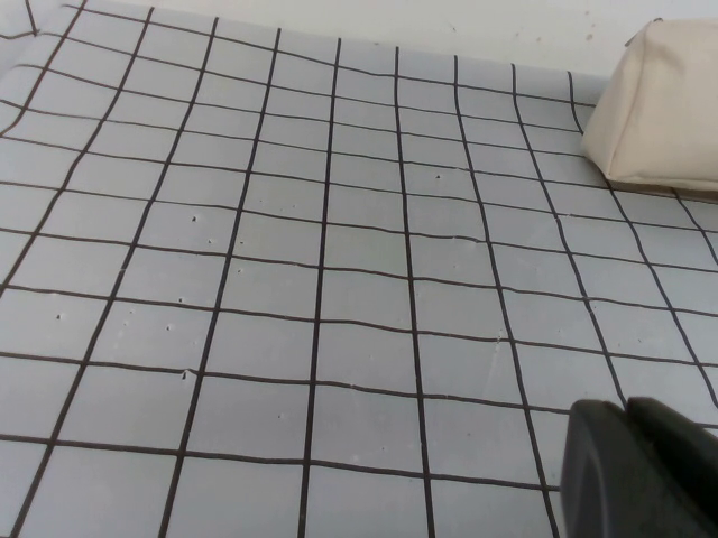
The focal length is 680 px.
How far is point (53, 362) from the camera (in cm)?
34.7
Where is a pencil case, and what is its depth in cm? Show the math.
Pixel: (668, 112)
Endpoints: (650, 22), (650, 185)
Size in pixels = 185 - 22 = 163 px
Actual size: about 12.6 cm
Depth = focal length * actual size / size in pixels = 680 * 12.6 / 163 = 52.6 cm
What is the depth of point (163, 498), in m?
0.30
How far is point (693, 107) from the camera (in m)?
0.52
